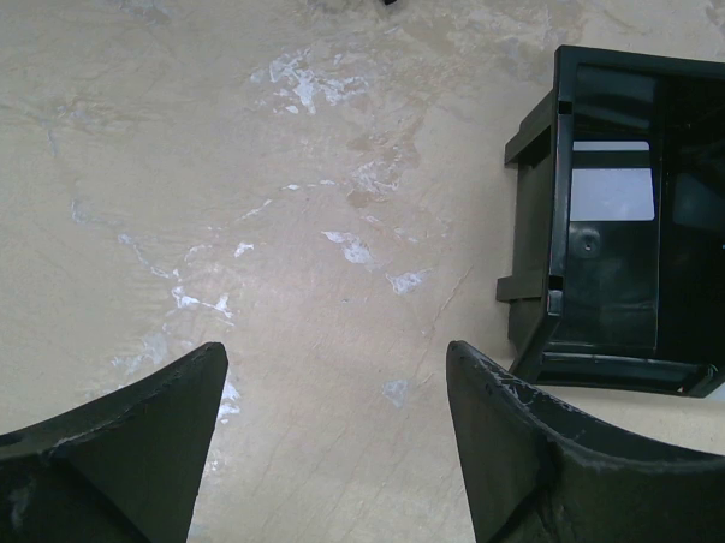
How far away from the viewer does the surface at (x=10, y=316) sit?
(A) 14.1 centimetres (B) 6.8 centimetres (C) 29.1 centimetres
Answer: (C) 29.1 centimetres
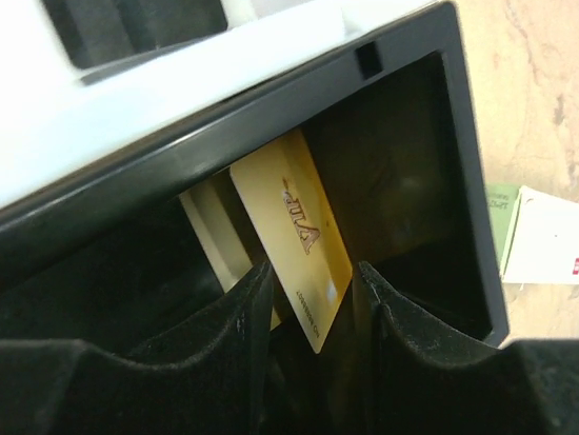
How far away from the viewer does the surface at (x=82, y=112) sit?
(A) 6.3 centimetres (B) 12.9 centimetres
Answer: (A) 6.3 centimetres
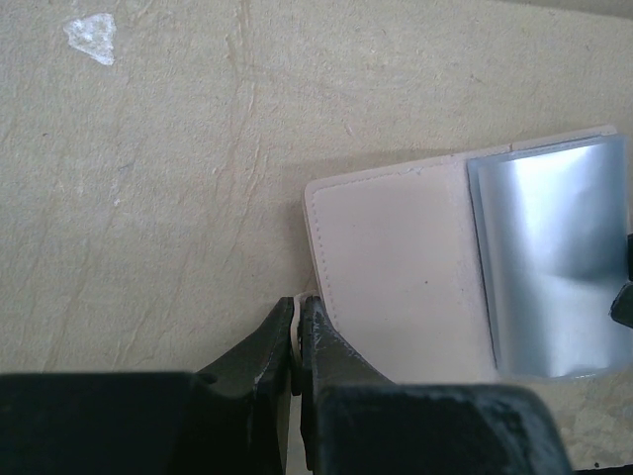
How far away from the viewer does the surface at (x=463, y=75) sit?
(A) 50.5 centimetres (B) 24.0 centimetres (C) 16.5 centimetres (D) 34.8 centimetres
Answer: (C) 16.5 centimetres
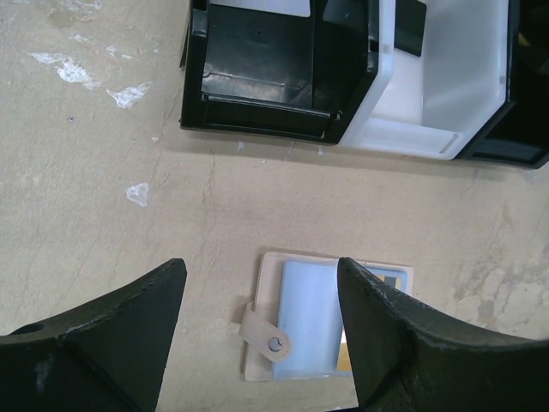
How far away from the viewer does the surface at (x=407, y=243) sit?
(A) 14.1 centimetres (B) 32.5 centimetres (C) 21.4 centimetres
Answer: (B) 32.5 centimetres
